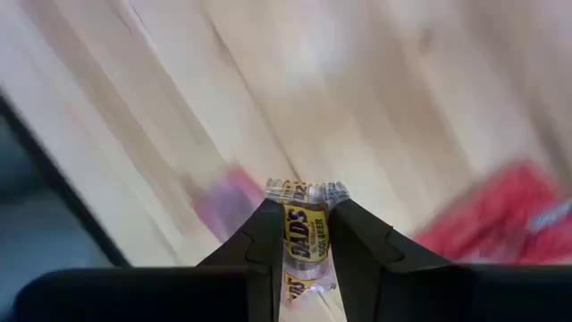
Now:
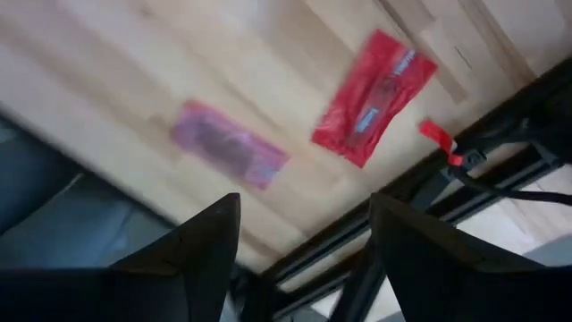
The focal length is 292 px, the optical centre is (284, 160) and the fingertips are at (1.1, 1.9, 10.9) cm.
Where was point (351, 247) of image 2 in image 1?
out of view
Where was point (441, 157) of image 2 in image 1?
out of view
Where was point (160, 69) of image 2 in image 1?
[213, 123]
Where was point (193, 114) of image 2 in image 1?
[233, 190]
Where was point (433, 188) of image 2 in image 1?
out of view
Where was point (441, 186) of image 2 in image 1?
out of view
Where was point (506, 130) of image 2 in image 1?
out of view
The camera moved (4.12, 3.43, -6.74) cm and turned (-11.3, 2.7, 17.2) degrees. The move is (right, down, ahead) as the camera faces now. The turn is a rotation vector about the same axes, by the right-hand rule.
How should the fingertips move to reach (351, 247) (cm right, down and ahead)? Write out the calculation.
Same point in image 1: out of view, so can't triangulate
Depth by eye: about 33.4 cm
Right of the camera = (x - centre x) * depth / focal length = (351 - 284) * 33.4 / 292 = 7.7 cm
Down from the camera = (y - centre y) * depth / focal length = (247 - 160) * 33.4 / 292 = 10.0 cm
From the fingertips = (right, down, depth) - fingertips = (7.7, 10.0, 33.4) - (1.1, 1.9, 10.9) = (6.6, 8.1, 22.5) cm
Between the fingers? no
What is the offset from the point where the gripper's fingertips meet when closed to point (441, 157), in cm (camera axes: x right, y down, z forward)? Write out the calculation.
Same point in image 1: out of view, so can't triangulate
Depth by eye: about 26.2 cm
Right of the camera = (x - centre x) * depth / focal length = (441 - 284) * 26.2 / 292 = 14.1 cm
Down from the camera = (y - centre y) * depth / focal length = (157 - 160) * 26.2 / 292 = -0.3 cm
From the fingertips = (right, down, depth) - fingertips = (14.1, -0.3, 26.2) - (1.1, 1.9, 10.9) = (13.0, -2.2, 15.3) cm
Between the fingers? no
